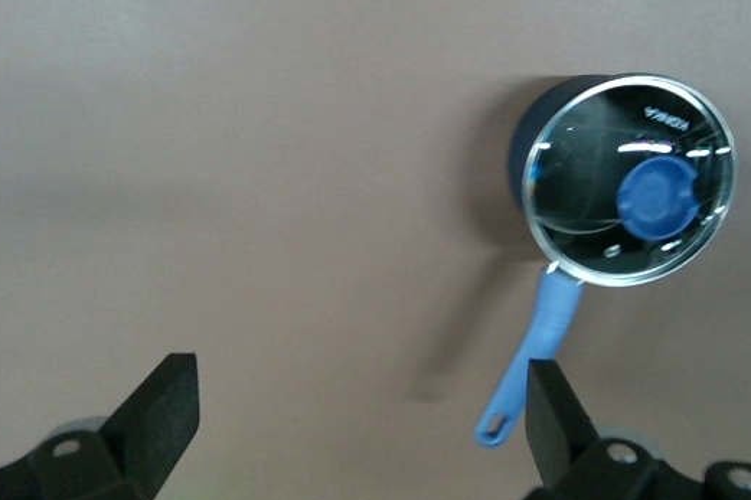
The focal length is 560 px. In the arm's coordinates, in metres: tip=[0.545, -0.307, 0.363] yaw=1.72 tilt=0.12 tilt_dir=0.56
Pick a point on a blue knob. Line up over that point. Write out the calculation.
Blue knob: at (655, 202)
Where the gripper would land: (367, 169)
Gap right in the image ~ 0.209 m
Gap up in the image ~ -0.006 m
Image right, in the arm's axes = (cos(yaw), sin(yaw)) = (cos(1.72), sin(1.72)) = (-0.149, 0.989)
Image up, in the arm's axes = (-sin(yaw), cos(yaw)) = (-0.989, -0.149)
Move = gap right * image right + gap up * image up = 0.209 * (-0.149, 0.989) + (-0.006) * (-0.989, -0.149) = (-0.025, 0.208) m
Target = tip + move = (0.545, -0.307) + (-0.025, 0.208) = (0.520, -0.099) m
Distance to move = sqrt((-0.025)**2 + 0.208**2) = 0.209 m
Already lined up (within 0.02 m)? 0.209 >= 0.02, so no
